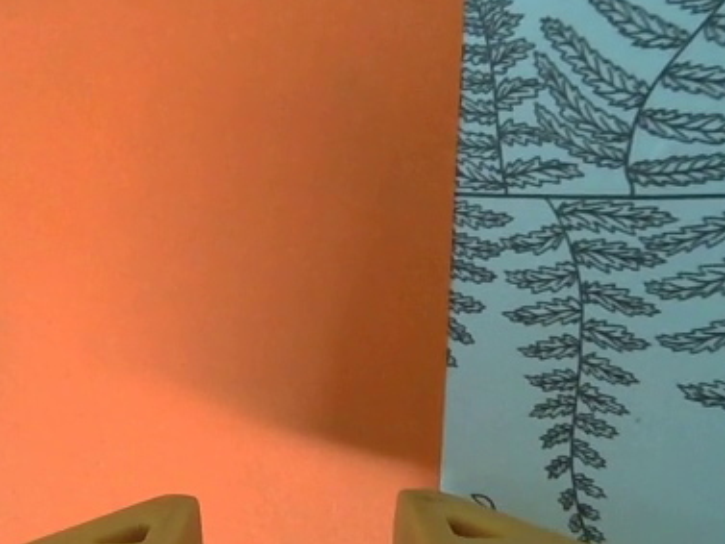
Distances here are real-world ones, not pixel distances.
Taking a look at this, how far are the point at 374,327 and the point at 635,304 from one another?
3.1 centimetres

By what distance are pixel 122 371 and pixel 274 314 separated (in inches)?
1.20

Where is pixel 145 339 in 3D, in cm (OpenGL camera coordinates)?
(-3.3, -1.0, -11.3)

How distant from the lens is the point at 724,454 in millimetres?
88

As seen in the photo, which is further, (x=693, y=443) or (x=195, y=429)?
(x=195, y=429)

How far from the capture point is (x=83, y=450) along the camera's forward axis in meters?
0.125

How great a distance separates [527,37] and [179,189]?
0.050 m

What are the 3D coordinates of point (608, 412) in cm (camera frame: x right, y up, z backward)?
(2.8, -1.6, -9.1)

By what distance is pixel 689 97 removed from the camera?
3.12 inches

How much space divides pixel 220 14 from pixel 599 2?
0.046m

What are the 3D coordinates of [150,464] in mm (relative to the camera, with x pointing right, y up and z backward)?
(-34, -31, -120)

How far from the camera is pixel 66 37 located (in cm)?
10.4

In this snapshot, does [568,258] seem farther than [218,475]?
No

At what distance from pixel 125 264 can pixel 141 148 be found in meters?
0.018

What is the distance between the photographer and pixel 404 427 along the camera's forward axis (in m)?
0.101

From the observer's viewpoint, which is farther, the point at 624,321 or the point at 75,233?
the point at 75,233

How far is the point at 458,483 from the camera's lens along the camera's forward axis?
0.330ft

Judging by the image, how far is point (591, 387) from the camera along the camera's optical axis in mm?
91

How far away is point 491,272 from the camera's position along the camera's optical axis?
0.091m

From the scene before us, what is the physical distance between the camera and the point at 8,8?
0.107 meters
